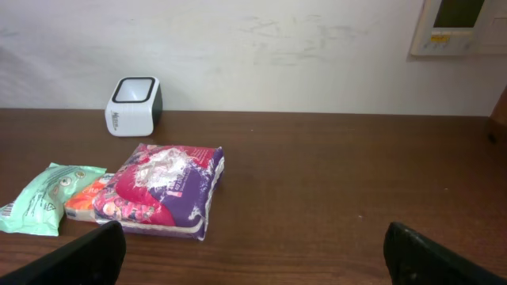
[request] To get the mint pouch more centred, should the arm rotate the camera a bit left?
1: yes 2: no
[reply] 1
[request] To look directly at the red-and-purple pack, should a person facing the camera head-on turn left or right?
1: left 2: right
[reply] 2
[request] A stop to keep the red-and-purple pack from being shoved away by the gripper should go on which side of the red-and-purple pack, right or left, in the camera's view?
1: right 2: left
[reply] 2
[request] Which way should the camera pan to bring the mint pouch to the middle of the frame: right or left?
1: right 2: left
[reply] 2
